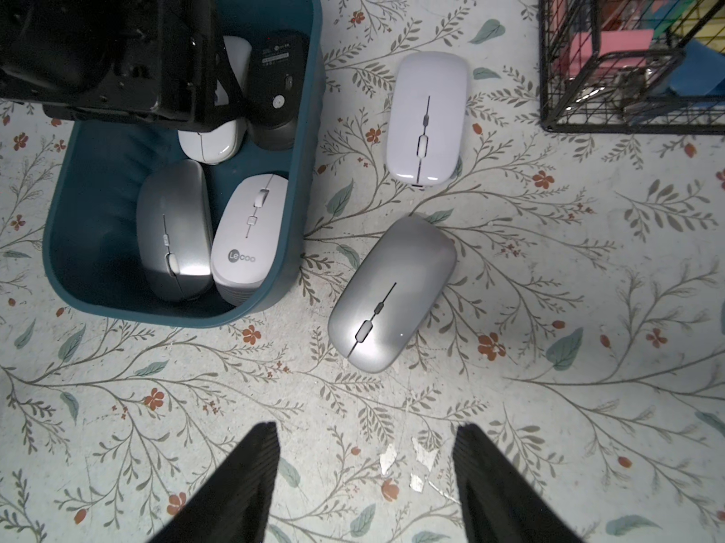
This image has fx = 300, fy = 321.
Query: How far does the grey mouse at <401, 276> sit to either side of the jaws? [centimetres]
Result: 2.0 centimeters right
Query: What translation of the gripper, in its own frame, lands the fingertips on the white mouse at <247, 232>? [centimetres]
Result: 9.0 centimeters left, then 1.1 centimeters up, then 14.3 centimeters forward
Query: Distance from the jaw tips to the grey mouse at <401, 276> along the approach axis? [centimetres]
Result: 12.3 centimeters
